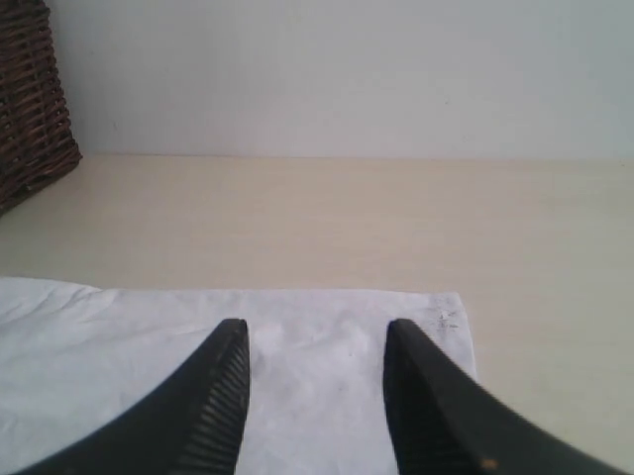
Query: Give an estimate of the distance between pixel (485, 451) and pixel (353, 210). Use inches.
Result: 19.2 inches
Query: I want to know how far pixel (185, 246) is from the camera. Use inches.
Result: 19.3 inches
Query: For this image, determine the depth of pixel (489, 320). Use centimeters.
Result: 40.3 centimeters
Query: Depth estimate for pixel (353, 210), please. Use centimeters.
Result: 55.2 centimeters
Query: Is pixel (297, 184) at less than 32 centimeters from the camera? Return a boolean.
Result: false
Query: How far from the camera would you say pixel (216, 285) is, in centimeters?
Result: 43.9 centimeters
